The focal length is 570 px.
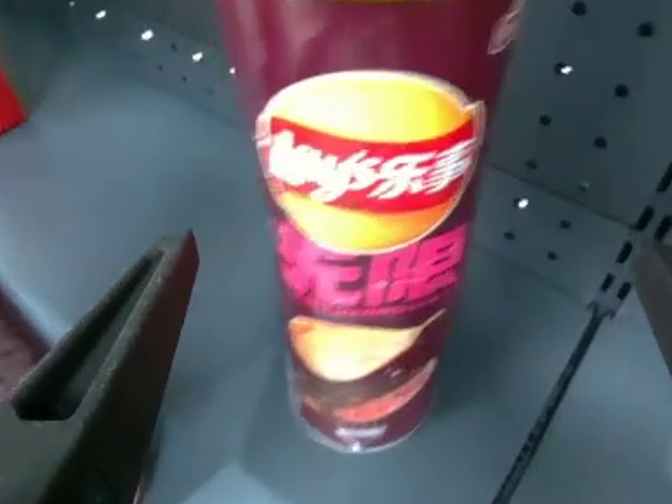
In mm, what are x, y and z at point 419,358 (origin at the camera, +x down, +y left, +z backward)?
(35, -28, -185)

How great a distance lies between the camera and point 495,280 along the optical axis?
1.021ft

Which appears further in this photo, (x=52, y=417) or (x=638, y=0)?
(x=638, y=0)

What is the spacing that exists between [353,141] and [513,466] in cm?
20.2

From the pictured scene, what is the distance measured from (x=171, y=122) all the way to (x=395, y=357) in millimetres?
311

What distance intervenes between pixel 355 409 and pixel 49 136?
332 mm

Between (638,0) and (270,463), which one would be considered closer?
(638,0)

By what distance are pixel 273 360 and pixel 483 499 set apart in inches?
4.88

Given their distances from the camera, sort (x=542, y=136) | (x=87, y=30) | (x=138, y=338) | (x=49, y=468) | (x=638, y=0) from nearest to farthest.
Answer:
(x=49, y=468)
(x=138, y=338)
(x=638, y=0)
(x=542, y=136)
(x=87, y=30)

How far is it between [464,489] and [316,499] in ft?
0.220

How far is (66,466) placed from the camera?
0.070 m

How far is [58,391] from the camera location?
0.083 metres

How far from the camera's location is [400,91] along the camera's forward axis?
106 mm

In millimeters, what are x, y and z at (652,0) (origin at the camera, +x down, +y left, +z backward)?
(-80, -101, -176)

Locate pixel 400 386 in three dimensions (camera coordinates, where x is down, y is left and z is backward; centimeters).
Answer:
(4.7, -2.3, -19.6)

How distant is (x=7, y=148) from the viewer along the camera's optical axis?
0.418 m

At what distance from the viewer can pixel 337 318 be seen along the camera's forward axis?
0.165 meters

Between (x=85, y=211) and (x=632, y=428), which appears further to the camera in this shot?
(x=85, y=211)

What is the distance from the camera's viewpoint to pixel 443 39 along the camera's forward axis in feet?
0.327

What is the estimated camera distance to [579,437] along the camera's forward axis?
0.259 metres

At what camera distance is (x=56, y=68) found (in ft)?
1.508

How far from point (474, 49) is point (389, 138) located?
0.023 metres

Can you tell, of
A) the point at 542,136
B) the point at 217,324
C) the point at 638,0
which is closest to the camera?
the point at 638,0
